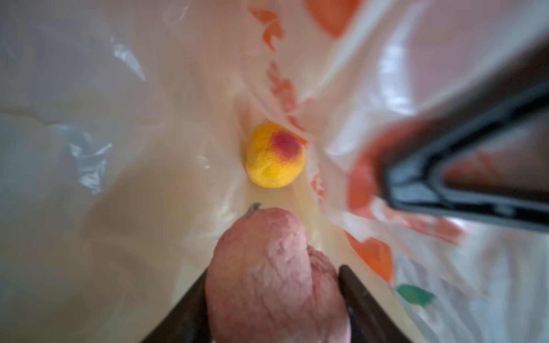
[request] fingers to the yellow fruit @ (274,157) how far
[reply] Around 119 millimetres.
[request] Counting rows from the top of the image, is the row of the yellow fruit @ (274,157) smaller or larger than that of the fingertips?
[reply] Smaller.
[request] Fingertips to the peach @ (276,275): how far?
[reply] Around 28 millimetres.
